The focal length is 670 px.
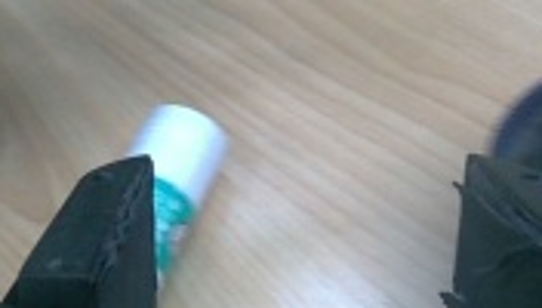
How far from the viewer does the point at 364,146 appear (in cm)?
20.9

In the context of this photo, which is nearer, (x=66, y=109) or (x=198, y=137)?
(x=198, y=137)

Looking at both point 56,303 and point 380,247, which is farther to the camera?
point 380,247

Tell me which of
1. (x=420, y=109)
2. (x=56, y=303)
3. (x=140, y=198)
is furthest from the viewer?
(x=420, y=109)

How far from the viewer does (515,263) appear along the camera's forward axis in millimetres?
83

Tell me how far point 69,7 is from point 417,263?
0.579 feet

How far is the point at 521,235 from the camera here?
0.269 ft

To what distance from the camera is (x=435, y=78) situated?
22.5 cm

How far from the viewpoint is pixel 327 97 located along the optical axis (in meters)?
0.23

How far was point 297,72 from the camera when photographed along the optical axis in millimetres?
233

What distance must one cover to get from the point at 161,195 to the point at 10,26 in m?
0.14

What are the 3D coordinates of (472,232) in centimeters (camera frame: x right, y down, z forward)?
(2.8, 1.1, 9.4)

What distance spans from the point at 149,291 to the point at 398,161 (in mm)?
126

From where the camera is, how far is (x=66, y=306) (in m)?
0.07

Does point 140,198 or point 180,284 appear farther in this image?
point 180,284

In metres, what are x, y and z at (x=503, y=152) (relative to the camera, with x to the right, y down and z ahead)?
(0.052, 0.000, 0.150)

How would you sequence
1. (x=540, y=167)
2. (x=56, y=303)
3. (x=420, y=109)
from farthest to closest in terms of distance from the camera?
(x=420, y=109) > (x=540, y=167) > (x=56, y=303)

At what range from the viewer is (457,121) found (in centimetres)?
21.3

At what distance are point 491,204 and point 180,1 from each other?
7.92 inches

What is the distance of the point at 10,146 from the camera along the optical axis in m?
0.23

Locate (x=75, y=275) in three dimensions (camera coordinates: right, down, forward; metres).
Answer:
(-0.021, 0.013, 0.070)

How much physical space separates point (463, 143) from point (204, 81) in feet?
0.29

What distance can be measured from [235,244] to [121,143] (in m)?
0.06
